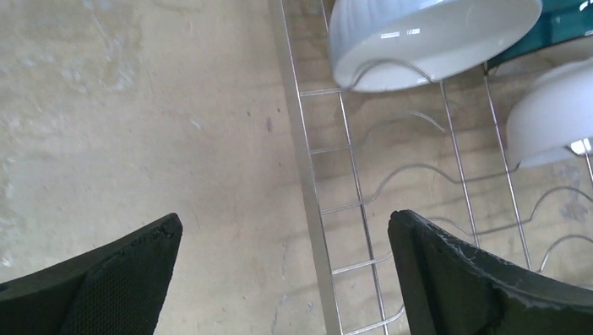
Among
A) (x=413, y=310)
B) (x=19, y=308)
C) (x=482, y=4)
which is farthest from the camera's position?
(x=482, y=4)

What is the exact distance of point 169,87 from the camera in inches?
10.31

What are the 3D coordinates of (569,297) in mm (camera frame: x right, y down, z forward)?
(50, 24, 64)

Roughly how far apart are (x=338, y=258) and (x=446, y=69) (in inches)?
6.29

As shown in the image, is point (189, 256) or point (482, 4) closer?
point (482, 4)

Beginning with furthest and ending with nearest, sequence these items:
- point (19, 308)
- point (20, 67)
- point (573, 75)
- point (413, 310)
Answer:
1. point (20, 67)
2. point (573, 75)
3. point (413, 310)
4. point (19, 308)

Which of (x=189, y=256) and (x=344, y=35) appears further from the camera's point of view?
(x=189, y=256)

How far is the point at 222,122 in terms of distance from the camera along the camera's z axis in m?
0.268

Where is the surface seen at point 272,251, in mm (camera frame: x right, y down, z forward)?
(-17, 61, 264)

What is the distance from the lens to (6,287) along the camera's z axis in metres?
0.083

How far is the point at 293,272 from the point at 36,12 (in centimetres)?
25.2

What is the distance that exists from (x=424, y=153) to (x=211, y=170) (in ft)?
0.574

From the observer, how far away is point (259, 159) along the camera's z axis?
0.887 ft

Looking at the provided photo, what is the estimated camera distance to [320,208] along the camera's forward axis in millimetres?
277

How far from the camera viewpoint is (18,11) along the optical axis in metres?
0.245

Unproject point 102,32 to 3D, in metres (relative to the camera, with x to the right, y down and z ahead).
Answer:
(-0.136, -0.095, 0.256)

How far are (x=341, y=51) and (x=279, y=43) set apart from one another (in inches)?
4.32

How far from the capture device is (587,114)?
204 millimetres

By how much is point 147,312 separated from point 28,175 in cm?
17.2

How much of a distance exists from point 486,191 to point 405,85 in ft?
0.422

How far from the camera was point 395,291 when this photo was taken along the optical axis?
0.927 ft

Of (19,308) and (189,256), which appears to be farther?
(189,256)

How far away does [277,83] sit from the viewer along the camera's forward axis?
0.281 metres
